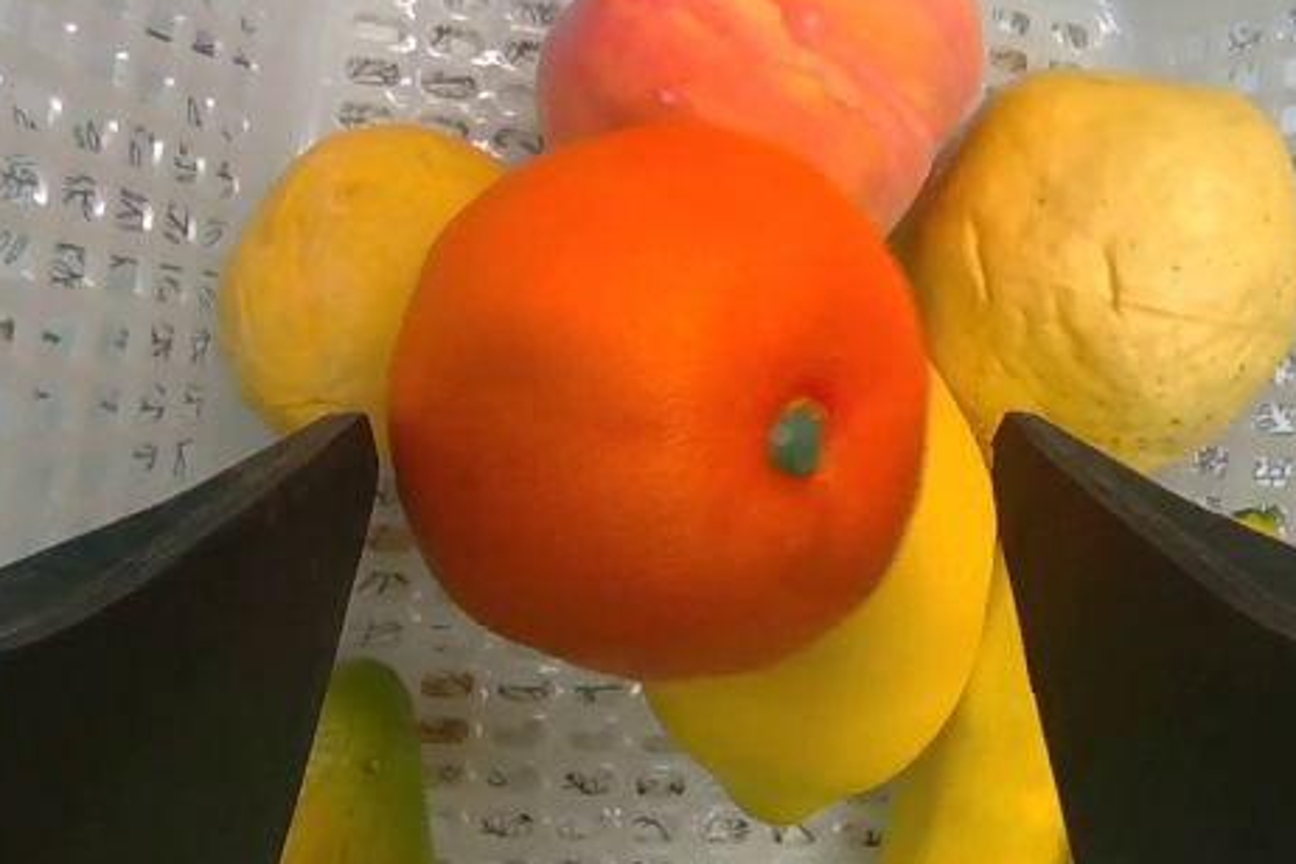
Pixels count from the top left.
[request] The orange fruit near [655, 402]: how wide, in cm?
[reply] Best guess: 6.7 cm.
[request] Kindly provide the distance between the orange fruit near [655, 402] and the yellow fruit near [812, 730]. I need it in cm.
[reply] They're about 7.7 cm apart.
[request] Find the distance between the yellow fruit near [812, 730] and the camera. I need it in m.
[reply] Roughly 0.167 m.
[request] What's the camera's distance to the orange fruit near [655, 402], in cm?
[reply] Around 11.8 cm.
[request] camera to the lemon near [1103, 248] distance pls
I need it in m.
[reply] It's roughly 0.187 m from the lens.
